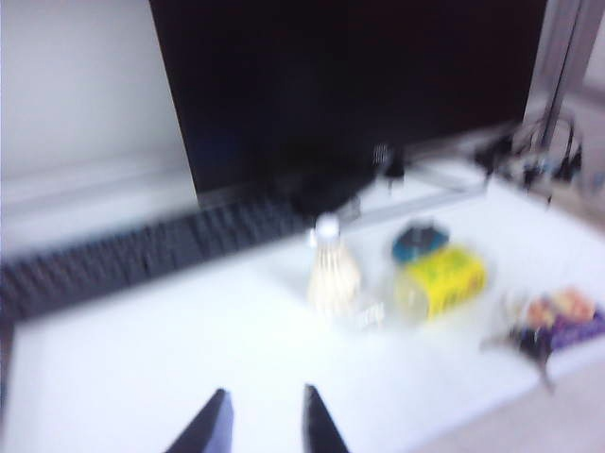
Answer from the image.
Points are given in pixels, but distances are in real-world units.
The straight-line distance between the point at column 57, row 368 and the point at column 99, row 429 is ten centimetres.
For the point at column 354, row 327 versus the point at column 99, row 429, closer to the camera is the point at column 99, row 429.
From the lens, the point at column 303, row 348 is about forty-six centimetres away.
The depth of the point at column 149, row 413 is forty centimetres.
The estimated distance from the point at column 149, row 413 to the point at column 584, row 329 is forty-five centimetres.
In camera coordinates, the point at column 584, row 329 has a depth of forty-six centimetres.
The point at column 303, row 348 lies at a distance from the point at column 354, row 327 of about six centimetres.
